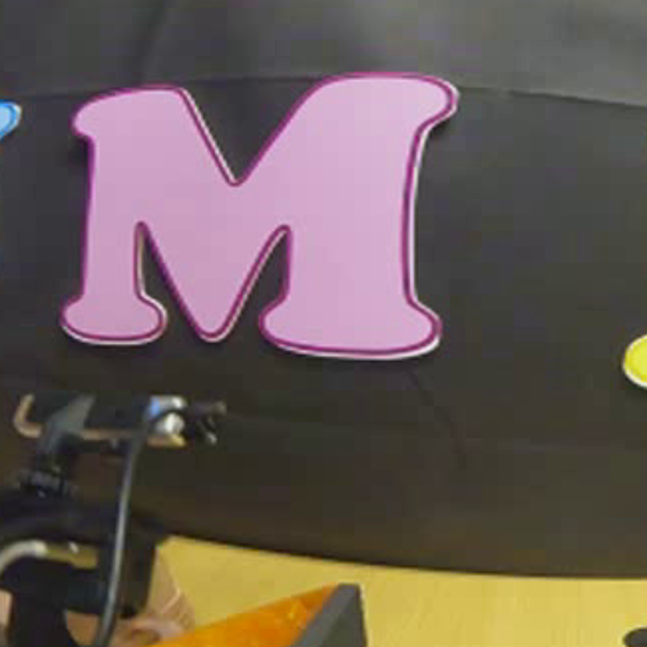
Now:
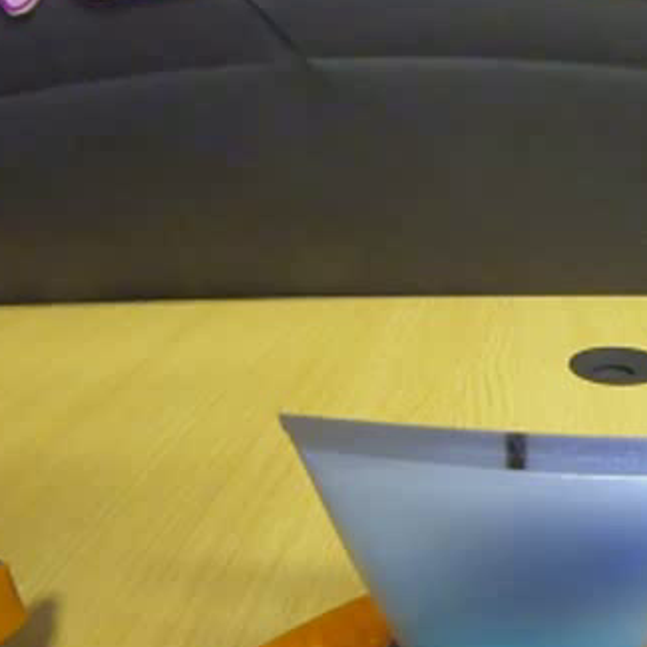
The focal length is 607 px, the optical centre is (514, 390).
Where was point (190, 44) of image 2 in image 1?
[359, 398]
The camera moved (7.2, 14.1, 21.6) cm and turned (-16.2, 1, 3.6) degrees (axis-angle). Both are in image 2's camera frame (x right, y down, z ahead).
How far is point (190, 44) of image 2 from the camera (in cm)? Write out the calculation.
Match in image 1: (359, 398)
Lens distortion: too large to triangulate
Estimated depth: about 29.5 cm
